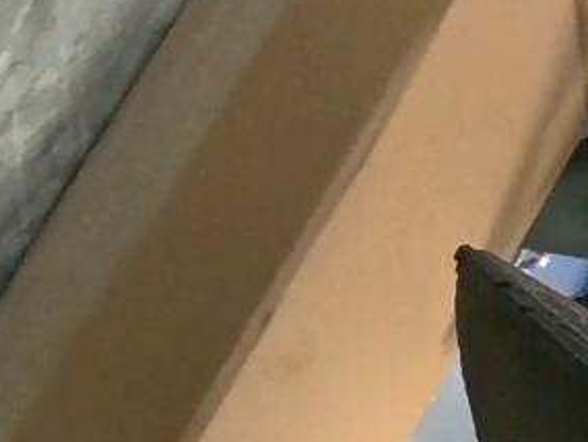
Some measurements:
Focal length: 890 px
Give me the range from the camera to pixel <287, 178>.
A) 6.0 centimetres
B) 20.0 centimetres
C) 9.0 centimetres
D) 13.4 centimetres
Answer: B) 20.0 centimetres
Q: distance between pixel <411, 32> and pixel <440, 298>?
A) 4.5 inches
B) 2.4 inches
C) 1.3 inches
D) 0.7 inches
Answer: A) 4.5 inches
